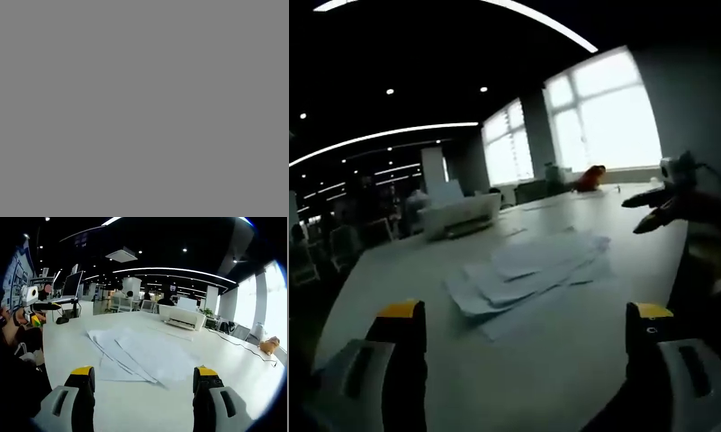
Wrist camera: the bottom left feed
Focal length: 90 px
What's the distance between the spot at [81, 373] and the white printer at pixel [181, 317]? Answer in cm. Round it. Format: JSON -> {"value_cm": 83}
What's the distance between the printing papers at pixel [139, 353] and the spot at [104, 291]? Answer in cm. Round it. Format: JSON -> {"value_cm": 544}
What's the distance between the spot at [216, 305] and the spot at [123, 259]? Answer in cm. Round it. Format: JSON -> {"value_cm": 561}
